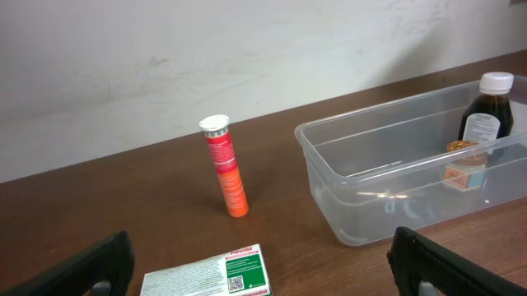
<question>Would the container located at (x=377, y=157) be too far away for the gripper fingertips to reach if they can move at most 22 centimeters in a straight line?</question>
<answer>yep</answer>
<question>Going by the photo, to move the container located at (x=377, y=157) to where the dark bottle is, would you go right or left?</question>
<answer>right</answer>
<question>Would the fingertips undershoot the dark bottle if the gripper advanced 11 centimeters?</question>
<answer>yep</answer>
